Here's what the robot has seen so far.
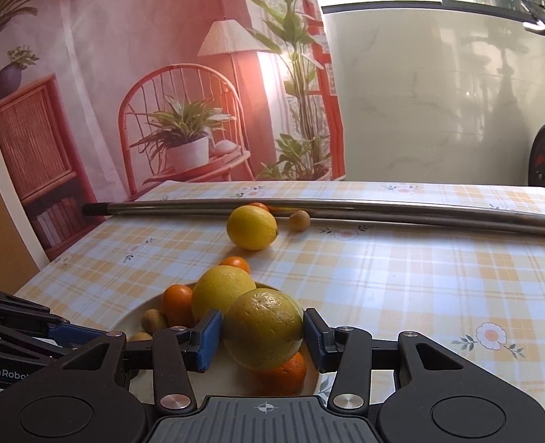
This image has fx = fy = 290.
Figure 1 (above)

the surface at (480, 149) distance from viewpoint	113.5 cm
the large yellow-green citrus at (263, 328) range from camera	12.3 cm
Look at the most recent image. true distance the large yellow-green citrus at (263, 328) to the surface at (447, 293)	20.7 cm
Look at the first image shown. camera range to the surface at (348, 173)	144.6 cm
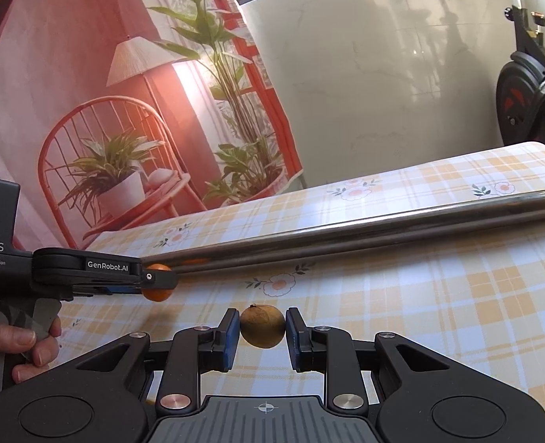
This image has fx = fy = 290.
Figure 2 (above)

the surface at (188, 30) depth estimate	80.1 cm
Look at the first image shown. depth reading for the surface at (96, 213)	61.8 cm
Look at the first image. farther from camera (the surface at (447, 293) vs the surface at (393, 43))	The surface at (393, 43)
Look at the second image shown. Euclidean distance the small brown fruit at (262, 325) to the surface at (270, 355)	9.4 cm
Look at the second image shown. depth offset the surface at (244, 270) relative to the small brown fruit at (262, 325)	17.7 cm
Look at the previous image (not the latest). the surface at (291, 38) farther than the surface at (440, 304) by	73.6 cm
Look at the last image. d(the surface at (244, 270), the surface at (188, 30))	88.7 cm
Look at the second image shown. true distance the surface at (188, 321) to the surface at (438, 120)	132.4 cm
